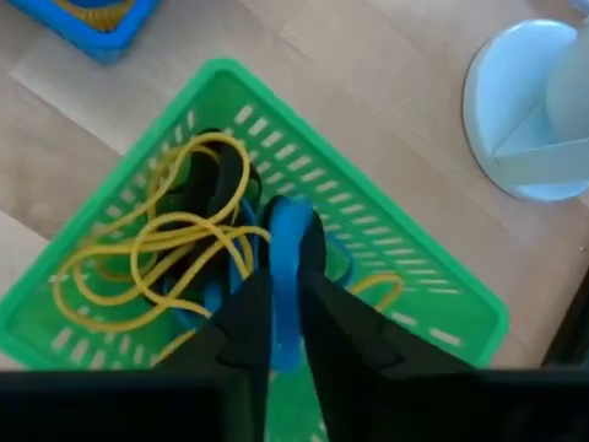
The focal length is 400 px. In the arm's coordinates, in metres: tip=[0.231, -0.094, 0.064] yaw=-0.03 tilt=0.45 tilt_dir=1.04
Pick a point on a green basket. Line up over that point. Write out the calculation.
Green basket: at (446, 307)
Going straight down, the gripper lands at: (236, 264)
Error right in the image ≈ 0.087 m
Error up in the image ≈ -0.018 m
Image right, in the arm's axes = (cos(yaw), sin(yaw)) = (cos(-0.03), sin(-0.03)) = (1.000, -0.030)
Image up, in the arm's axes = (-sin(yaw), cos(yaw)) = (0.030, 1.000)
Move = error right × image right + error up × image up = 0.087 × (1.000, -0.030) + (-0.018) × (0.030, 1.000) = (0.086, -0.021) m
New position = tip + move = (0.231, -0.094) + (0.086, -0.021) = (0.317, -0.115) m
Length of the move = √(0.086² + (-0.021)²) = 0.089 m
Already lined up (within 0.02 m)? 0.089 ≥ 0.02, so no
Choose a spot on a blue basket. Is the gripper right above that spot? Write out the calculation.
Blue basket: at (102, 44)
Going straight down, the gripper lands at: (236, 264)
Error right in the image ≈ -0.052 m
Error up in the image ≈ 0.071 m
Image right, in the arm's axes = (cos(yaw), sin(yaw)) = (cos(-0.03), sin(-0.03)) = (1.000, -0.030)
Image up, in the arm's axes = (-sin(yaw), cos(yaw)) = (0.030, 1.000)
Move = error right × image right + error up × image up = -0.052 × (1.000, -0.030) + 0.071 × (0.030, 1.000) = (-0.050, 0.073) m
New position = tip + move = (0.231, -0.094) + (-0.050, 0.073) = (0.181, -0.021) m
Length of the move = √((-0.050)² + 0.073²) = 0.088 m
Lined up (within 0.02 m)? 0.088 ≥ 0.02, so no
